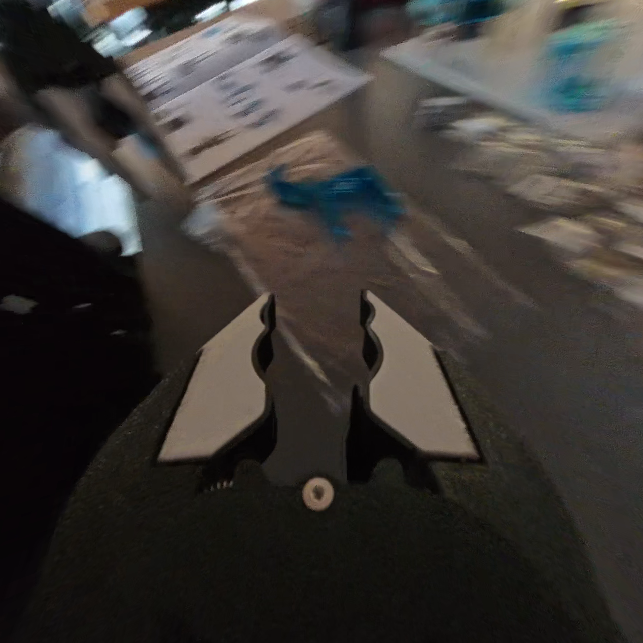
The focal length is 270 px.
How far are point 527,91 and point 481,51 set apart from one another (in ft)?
0.356

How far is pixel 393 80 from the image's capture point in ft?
1.190

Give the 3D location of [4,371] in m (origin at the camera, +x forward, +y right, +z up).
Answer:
(0.172, -0.202, -0.032)

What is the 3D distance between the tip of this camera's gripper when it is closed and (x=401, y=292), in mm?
100

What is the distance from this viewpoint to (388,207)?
10.34 inches

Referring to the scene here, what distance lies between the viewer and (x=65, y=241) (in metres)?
0.292

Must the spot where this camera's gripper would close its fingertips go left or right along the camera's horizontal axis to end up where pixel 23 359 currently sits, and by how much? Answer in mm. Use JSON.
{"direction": "left", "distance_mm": 230}

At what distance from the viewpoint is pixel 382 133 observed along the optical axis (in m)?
0.319

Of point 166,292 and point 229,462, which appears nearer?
point 229,462

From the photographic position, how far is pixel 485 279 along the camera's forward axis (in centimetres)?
21.9

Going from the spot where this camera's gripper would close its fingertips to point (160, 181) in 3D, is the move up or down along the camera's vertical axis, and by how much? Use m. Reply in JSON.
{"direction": "up", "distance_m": 0.159}

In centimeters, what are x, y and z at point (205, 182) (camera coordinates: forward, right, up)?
(32.9, -14.1, 17.0)

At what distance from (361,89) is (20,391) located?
47.2 centimetres

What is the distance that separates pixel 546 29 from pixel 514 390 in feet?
1.606

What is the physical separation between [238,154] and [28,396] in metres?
0.322

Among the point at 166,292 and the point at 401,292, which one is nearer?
the point at 401,292

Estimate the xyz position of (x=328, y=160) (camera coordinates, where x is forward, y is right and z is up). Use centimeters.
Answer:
(31.2, 0.8, 18.5)

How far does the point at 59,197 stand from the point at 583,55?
222.5cm

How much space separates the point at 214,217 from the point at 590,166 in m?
0.369

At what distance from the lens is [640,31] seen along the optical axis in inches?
12.65

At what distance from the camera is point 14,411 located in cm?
15.4

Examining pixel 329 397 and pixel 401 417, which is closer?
pixel 401 417

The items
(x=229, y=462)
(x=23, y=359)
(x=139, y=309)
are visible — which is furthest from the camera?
(x=139, y=309)

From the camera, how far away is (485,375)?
18.8 cm

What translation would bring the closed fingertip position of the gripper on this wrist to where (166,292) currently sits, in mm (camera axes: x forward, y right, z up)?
(111, -151, 13)

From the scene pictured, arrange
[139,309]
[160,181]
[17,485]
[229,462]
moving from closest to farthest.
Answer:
[229,462] < [17,485] < [139,309] < [160,181]

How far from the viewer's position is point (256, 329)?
0.339 ft
